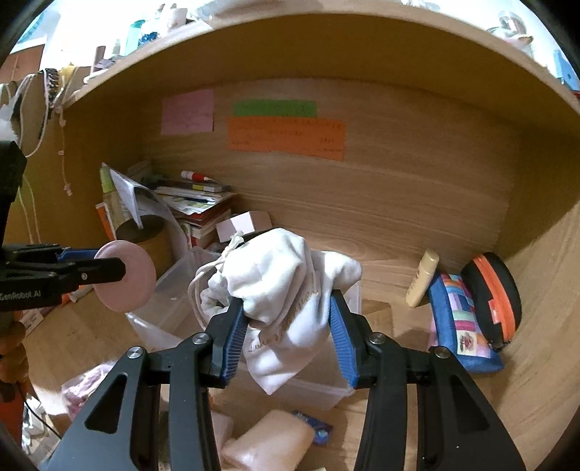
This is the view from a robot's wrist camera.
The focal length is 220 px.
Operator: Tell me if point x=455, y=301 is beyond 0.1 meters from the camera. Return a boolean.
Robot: true
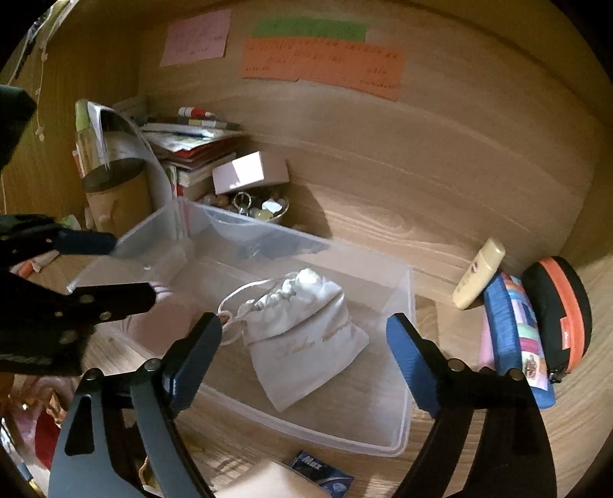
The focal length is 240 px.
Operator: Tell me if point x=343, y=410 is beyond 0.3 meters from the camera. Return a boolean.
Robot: false
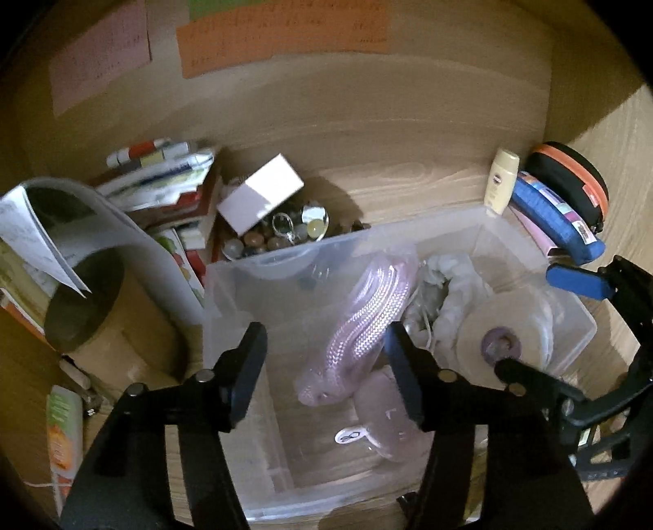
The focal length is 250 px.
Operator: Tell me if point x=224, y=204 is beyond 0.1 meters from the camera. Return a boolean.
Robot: true
